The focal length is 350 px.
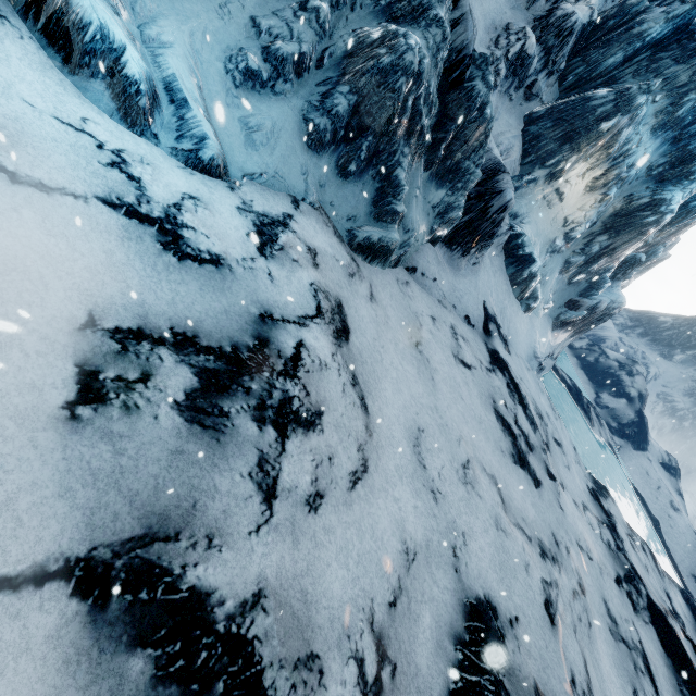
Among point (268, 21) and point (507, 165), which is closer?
point (268, 21)

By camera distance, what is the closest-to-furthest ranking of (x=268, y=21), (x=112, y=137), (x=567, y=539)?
(x=112, y=137), (x=268, y=21), (x=567, y=539)

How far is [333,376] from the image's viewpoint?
16.7 ft

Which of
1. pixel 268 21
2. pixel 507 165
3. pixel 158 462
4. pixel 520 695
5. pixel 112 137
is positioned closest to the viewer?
pixel 158 462

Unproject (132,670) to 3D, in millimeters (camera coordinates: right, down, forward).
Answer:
(-1482, 2213, 2389)

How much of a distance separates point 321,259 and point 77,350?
164 inches

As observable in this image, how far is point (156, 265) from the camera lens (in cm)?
400

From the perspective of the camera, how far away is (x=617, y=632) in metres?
9.65

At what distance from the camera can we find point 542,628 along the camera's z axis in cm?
637

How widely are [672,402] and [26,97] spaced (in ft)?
313

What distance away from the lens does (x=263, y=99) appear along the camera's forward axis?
640 centimetres

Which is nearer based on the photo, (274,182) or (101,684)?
(101,684)

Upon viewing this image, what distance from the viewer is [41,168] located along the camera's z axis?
11.7 ft

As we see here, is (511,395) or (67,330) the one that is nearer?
(67,330)

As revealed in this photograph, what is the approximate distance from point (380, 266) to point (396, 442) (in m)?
4.67

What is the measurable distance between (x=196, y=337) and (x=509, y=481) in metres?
8.58

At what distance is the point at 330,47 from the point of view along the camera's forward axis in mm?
7117

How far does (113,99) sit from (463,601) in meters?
8.50

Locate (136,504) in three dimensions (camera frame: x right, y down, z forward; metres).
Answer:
(-1.70, 1.25, 2.79)

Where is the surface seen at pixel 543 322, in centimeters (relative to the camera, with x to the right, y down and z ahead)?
(1146, -150, 2042)

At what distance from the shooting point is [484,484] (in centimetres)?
745

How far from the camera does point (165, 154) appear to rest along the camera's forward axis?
486 centimetres

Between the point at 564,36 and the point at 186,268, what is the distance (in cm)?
2142
